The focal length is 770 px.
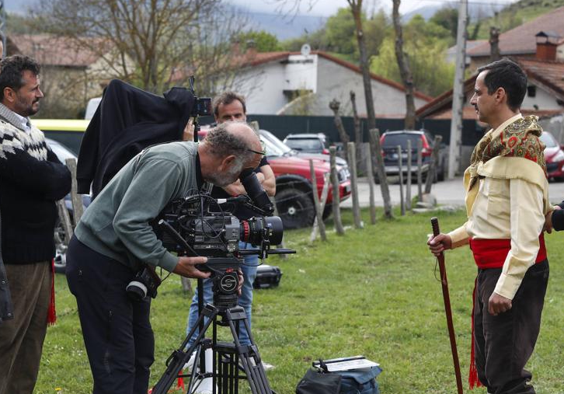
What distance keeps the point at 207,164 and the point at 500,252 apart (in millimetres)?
1526

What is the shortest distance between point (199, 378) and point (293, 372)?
1559 mm

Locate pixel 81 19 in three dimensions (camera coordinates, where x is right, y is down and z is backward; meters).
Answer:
(-5.47, -4.85, -20.98)

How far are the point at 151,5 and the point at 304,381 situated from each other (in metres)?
17.0

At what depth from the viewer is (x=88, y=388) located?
5355 millimetres

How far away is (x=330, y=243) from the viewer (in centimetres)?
1175

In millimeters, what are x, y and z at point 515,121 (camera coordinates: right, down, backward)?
(1150, -371, -3798)

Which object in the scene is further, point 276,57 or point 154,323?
point 276,57

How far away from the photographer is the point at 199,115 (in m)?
4.72

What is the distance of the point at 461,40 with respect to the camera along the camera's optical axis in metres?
25.7

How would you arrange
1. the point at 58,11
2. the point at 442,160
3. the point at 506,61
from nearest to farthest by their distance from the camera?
the point at 506,61
the point at 58,11
the point at 442,160

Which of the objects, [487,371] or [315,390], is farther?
[315,390]

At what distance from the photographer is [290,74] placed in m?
47.2

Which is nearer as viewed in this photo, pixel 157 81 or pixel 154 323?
pixel 154 323

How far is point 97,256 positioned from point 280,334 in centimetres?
320

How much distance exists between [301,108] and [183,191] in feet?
127

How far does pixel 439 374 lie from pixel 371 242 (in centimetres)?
636

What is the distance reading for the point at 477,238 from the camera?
3.96m

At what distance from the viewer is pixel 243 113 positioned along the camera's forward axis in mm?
5373

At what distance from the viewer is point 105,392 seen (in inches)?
146

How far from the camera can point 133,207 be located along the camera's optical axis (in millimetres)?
3546

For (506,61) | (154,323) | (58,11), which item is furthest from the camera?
(58,11)

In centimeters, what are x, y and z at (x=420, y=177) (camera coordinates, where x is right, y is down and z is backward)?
(289, -40, -1607)
